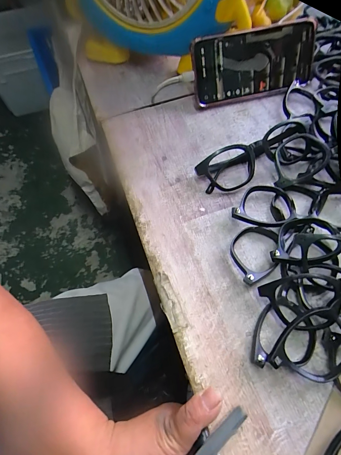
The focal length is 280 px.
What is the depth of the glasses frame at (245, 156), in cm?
31.7
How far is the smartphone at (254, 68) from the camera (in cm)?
36.4
